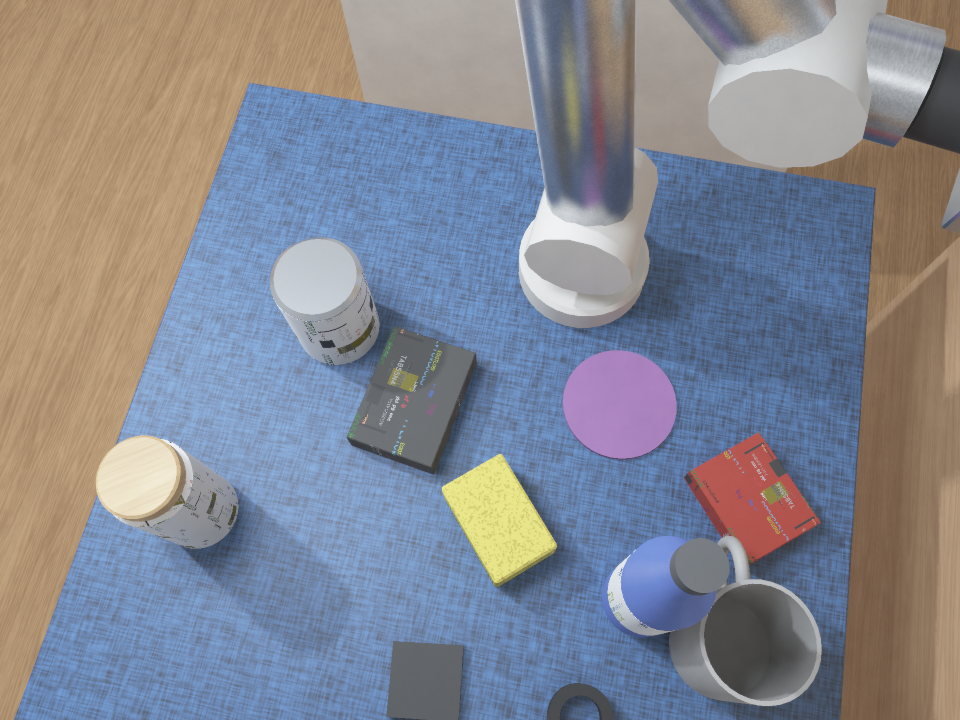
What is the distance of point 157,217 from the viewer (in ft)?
5.423

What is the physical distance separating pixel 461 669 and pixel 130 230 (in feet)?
4.192

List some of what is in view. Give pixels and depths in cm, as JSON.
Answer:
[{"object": "box", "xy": [751, 498], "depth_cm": 69.0}, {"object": "can", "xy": [325, 300], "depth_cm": 66.8}]

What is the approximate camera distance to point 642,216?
2.210ft

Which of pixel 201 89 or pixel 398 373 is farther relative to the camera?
pixel 201 89

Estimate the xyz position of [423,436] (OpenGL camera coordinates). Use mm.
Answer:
(-47, -64, -711)

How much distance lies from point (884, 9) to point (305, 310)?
0.440 metres

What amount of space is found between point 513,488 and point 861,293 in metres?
0.373

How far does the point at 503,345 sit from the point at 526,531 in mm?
178

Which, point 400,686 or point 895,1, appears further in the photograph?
point 895,1

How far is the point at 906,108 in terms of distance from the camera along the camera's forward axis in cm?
47.3

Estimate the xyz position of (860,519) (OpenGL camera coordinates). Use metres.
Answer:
(0.445, -0.187, -0.997)

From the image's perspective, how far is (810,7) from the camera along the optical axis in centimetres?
45.0

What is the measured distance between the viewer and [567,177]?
23.36 inches

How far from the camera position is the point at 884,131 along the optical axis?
48.8 cm

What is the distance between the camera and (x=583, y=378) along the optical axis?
2.468 ft

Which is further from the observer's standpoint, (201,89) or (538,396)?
(201,89)

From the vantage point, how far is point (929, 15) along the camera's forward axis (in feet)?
5.827
